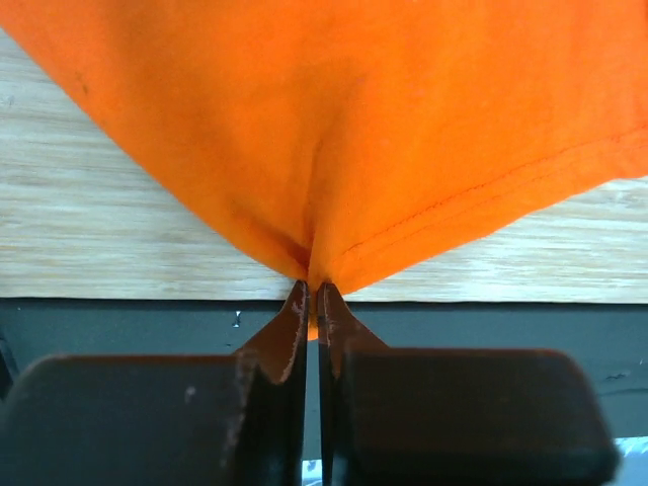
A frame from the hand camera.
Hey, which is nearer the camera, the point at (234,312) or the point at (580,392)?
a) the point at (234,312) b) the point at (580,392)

b)

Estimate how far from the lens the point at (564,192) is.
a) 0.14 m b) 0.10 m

a)

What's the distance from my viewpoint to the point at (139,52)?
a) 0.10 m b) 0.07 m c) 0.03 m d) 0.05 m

a)

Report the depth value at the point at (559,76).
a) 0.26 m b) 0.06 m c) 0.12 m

c)

